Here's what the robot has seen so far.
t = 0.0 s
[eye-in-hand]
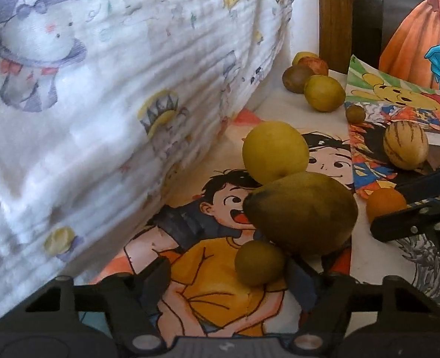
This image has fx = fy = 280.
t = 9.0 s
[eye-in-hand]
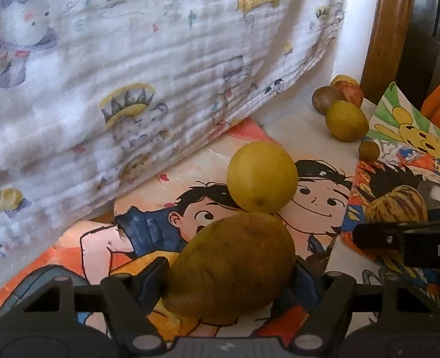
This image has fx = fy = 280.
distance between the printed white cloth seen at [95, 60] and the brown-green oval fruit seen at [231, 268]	11 cm
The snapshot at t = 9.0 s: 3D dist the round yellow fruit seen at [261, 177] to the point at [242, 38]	11 cm
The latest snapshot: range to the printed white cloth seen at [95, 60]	11 cm
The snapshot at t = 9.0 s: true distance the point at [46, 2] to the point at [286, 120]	35 cm
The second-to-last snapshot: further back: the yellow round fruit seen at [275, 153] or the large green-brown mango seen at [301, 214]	the yellow round fruit
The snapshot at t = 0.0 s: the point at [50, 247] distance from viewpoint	9 cm
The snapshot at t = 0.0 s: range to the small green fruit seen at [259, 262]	15 cm
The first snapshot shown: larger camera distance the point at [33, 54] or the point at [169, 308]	the point at [169, 308]
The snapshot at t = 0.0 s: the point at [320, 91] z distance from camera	36 cm
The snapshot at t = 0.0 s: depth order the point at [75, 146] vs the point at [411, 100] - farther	the point at [411, 100]
